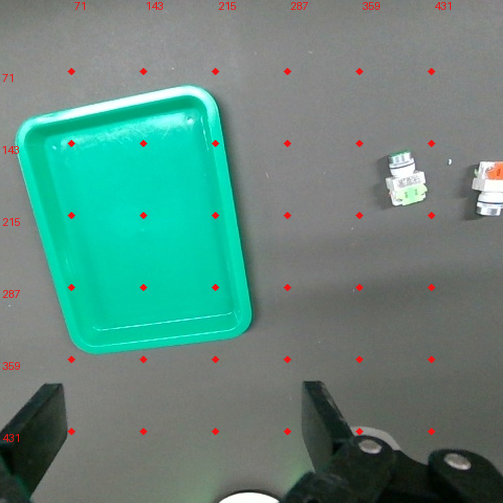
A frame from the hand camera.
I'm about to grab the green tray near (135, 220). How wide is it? 0.263m
